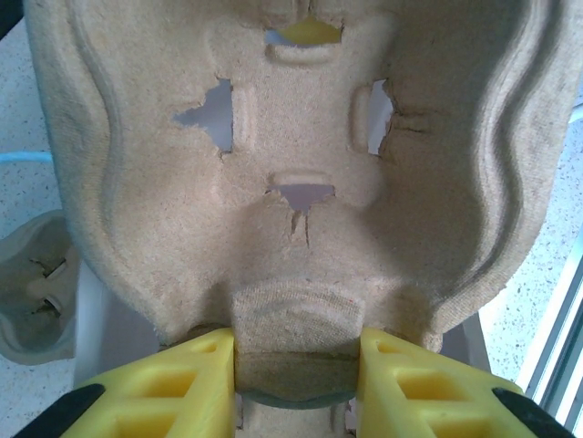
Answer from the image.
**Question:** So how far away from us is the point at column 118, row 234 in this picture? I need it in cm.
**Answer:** 8.1 cm

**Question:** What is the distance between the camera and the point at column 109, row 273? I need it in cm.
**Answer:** 8.1 cm

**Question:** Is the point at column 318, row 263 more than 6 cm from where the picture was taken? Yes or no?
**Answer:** yes

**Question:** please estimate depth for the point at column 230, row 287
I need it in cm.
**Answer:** 8.8 cm

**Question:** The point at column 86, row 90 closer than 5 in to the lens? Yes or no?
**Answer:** yes

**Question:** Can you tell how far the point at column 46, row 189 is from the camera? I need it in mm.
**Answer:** 390 mm

